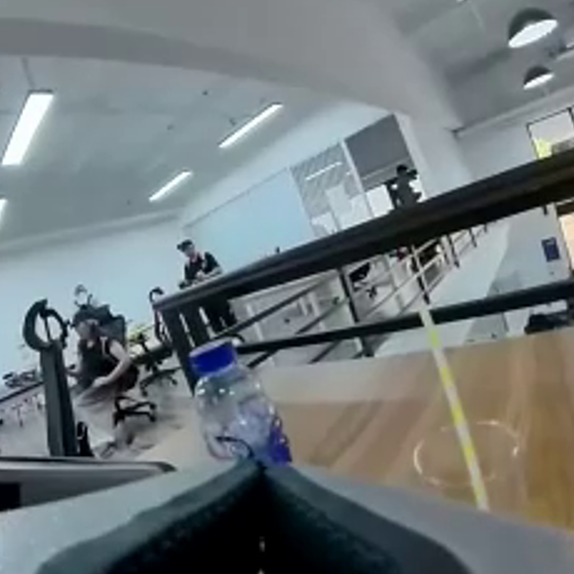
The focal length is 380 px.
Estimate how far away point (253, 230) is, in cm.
556.7
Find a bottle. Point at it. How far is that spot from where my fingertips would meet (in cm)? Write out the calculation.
Where the fingertips would meet: at (228, 456), depth ≈ 10.7 cm
Bottle: at (238, 423), depth ≈ 30.2 cm
Ahead = object depth - fingertip depth = 30.2 - 10.7 = 19.5 cm
Right of the fingertips ≈ -0.4 cm
Down from the fingertips ≈ 6.7 cm
Distance = sqrt(ahead^2 + right^2 + down^2) = sqrt(19.5^2 + (-0.4)^2 + 6.7^2) = 20.6 cm
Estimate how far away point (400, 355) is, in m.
0.694
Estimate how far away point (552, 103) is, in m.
4.776
